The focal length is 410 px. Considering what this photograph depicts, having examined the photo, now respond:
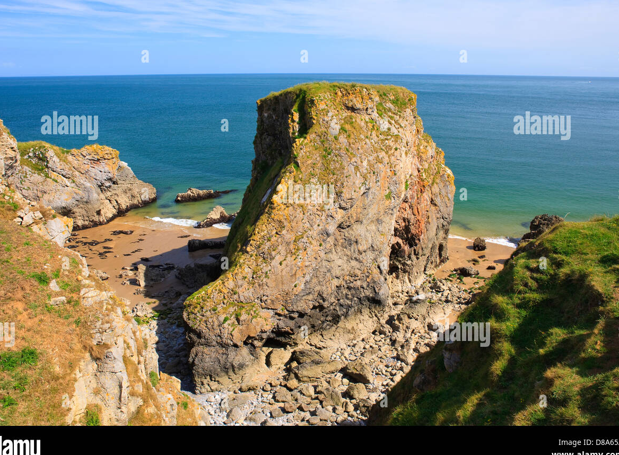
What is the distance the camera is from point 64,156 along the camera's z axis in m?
41.3

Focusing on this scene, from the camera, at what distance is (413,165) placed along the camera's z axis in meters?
28.5

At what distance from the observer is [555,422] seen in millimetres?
10920

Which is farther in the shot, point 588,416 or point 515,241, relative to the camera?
point 515,241

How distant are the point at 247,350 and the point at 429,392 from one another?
10047 mm

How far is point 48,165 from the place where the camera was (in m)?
39.5

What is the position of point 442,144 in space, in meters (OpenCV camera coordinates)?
(24.79, -15.49, 75.80)

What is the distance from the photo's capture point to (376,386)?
66.7 feet

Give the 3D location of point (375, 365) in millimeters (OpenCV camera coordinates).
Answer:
(3526, 7375, 22036)

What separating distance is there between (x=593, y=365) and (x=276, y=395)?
43.3ft

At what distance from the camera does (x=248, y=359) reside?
21169 millimetres

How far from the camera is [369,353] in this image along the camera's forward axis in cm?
2287

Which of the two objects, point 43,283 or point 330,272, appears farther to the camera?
point 330,272

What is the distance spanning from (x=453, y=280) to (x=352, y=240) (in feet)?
38.0

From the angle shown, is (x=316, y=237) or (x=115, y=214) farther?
(x=115, y=214)

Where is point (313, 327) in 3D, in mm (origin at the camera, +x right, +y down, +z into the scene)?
(240, 5738, 23404)

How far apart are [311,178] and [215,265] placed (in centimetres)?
1136

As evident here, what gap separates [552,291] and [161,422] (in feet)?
48.2

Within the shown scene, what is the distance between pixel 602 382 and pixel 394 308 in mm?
15804

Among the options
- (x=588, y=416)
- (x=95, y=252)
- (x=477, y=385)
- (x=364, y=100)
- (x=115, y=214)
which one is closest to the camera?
(x=588, y=416)

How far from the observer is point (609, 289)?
552 inches

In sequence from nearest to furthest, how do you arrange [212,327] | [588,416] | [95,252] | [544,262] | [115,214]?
1. [588,416]
2. [544,262]
3. [212,327]
4. [95,252]
5. [115,214]

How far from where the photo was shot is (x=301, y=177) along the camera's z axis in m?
22.9
